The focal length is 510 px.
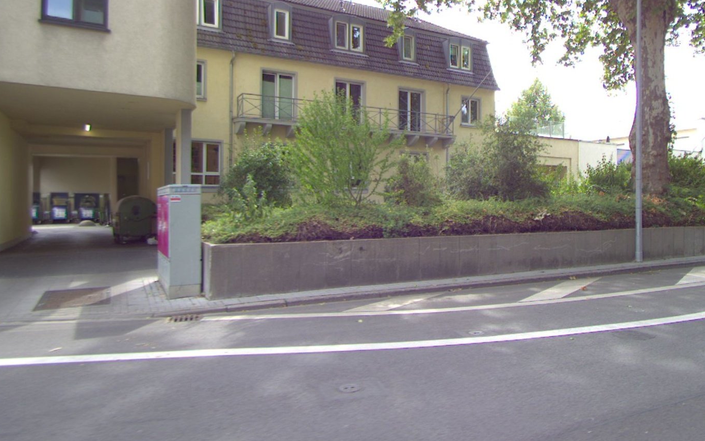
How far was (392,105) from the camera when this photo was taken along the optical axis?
84.9 ft

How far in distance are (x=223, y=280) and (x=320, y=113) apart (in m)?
3.85

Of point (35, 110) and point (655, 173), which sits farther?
point (655, 173)

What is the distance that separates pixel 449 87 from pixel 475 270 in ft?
61.8

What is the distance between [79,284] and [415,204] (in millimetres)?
6763

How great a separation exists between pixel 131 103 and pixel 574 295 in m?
10.8

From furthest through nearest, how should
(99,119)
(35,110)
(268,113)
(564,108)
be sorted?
1. (564,108)
2. (268,113)
3. (99,119)
4. (35,110)

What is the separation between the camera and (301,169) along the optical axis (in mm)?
10071

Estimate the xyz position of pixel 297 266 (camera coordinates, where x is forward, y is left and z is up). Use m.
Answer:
(9.03, 0.93, -0.77)

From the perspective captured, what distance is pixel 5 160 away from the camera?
1528cm

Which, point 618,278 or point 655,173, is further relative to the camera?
point 655,173

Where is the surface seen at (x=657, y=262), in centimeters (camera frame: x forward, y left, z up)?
(1249, -788, -104)

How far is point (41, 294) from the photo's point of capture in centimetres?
909

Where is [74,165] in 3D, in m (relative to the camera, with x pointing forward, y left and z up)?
(33.27, 17.14, 3.33)

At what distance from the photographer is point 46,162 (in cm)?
3268

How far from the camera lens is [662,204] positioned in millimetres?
14154

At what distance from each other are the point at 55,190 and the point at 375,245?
29738 mm

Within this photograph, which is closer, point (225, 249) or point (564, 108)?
point (225, 249)

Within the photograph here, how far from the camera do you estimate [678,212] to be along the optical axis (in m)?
14.0

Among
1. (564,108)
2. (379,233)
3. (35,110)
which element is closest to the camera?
(379,233)

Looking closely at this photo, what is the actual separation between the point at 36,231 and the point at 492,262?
18.6 metres

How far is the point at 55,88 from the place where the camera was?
1119cm

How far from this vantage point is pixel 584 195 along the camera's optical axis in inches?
537
